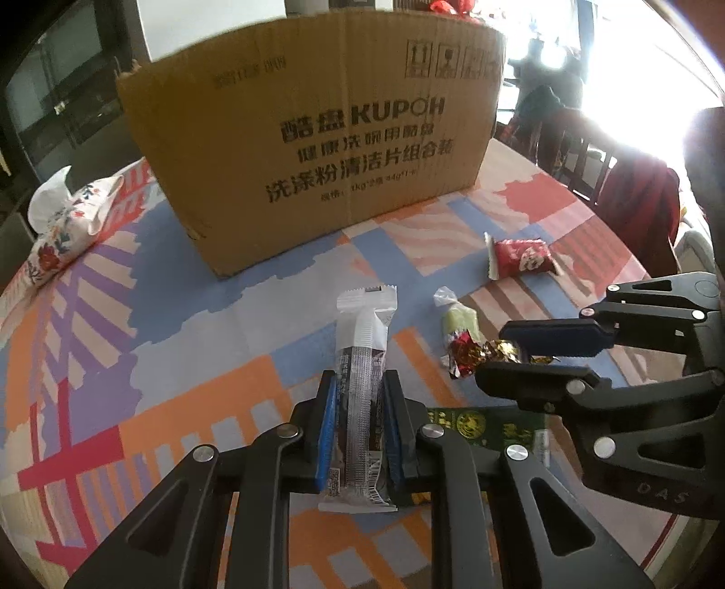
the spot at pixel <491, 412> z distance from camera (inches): 4.6
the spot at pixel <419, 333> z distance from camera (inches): 6.0
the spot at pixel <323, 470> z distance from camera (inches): 2.7
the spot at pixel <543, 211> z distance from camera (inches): 8.2
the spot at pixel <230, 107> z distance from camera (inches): 3.5
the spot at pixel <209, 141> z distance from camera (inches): 3.9
